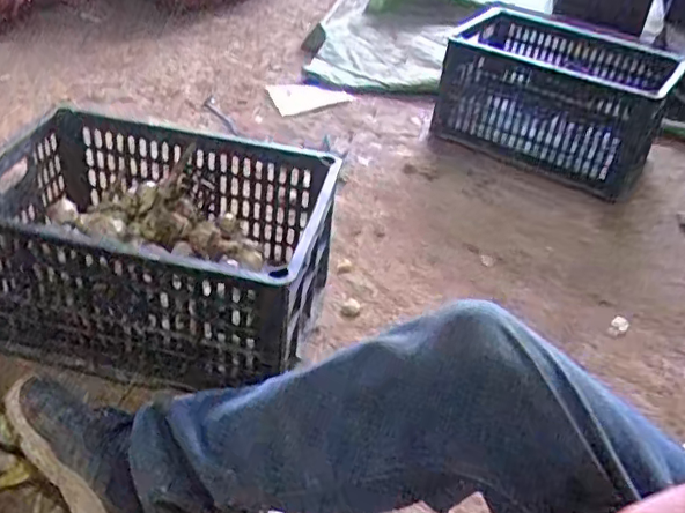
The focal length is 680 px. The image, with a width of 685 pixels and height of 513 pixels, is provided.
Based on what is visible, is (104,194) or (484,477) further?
(104,194)

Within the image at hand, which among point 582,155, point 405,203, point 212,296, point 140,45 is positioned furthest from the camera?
point 140,45

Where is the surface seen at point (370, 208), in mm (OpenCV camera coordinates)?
(55, -93, 1315)

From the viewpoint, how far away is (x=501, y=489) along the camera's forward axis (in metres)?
0.50

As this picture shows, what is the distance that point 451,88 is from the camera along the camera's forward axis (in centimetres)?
161.8

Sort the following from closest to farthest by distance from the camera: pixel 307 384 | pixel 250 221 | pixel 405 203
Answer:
pixel 307 384 → pixel 250 221 → pixel 405 203

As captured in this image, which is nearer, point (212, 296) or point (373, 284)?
point (212, 296)

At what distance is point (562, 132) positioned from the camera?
1497 mm

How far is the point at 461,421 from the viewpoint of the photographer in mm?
517

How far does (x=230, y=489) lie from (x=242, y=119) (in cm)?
105.4

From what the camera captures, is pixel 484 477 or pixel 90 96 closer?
pixel 484 477

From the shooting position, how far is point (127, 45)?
182.7 centimetres

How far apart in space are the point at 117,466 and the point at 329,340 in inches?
15.63

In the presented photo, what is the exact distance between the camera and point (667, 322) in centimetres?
115.8

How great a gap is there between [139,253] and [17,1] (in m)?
1.25

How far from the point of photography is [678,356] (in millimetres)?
1103

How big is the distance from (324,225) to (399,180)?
51.9 centimetres

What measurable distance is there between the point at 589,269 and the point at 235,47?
111.8cm

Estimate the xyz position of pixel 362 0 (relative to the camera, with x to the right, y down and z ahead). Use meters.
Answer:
(0.061, -0.784, 2.075)

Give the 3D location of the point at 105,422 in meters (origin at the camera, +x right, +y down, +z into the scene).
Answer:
(-0.257, 0.180, 0.729)

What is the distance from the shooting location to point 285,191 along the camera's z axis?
3.303ft

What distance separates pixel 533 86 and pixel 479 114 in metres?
0.15

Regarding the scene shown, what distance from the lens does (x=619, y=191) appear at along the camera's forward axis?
1568mm
